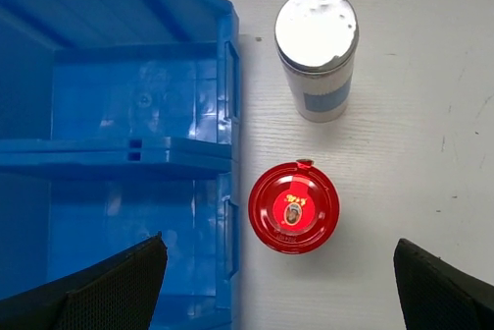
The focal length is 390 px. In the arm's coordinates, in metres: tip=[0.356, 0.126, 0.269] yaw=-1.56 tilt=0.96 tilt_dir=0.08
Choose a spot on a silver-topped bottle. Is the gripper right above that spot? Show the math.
Silver-topped bottle: at (316, 25)
Going straight down, the gripper lands at: (304, 238)
Offset right in the picture ≈ 0.009 m
Offset up in the picture ≈ 0.148 m
Picture right, in the arm's axes = (cos(yaw), sin(yaw)) = (cos(-1.56), sin(-1.56)) = (0.011, -1.000)
Picture up, in the arm's axes = (-sin(yaw), cos(yaw)) = (1.000, 0.011)
Move = offset right · picture right + offset up · picture up = 0.009 · (0.011, -1.000) + 0.148 · (1.000, 0.011) = (0.148, -0.007) m
Target = tip + move = (0.356, 0.126) + (0.148, -0.007) = (0.504, 0.119) m
Distance to move = √(0.148² + (-0.007)²) = 0.148 m
Lined up (within 0.02 m)? 0.148 ≥ 0.02, so no
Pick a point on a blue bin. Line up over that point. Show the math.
Blue bin: at (111, 75)
Going straight down, the gripper lands at: (304, 238)
Offset right in the picture ≈ -0.231 m
Offset up in the picture ≈ 0.180 m
Picture right, in the arm's axes = (cos(yaw), sin(yaw)) = (cos(-1.56), sin(-1.56)) = (0.011, -1.000)
Picture up, in the arm's axes = (-sin(yaw), cos(yaw)) = (1.000, 0.011)
Move = offset right · picture right + offset up · picture up = -0.231 · (0.011, -1.000) + 0.180 · (1.000, 0.011) = (0.177, 0.233) m
Target = tip + move = (0.356, 0.126) + (0.177, 0.233) = (0.533, 0.359) m
Distance to move = √(0.177² + 0.233²) = 0.293 m
Already lined up (within 0.02 m)? 0.293 ≥ 0.02, so no
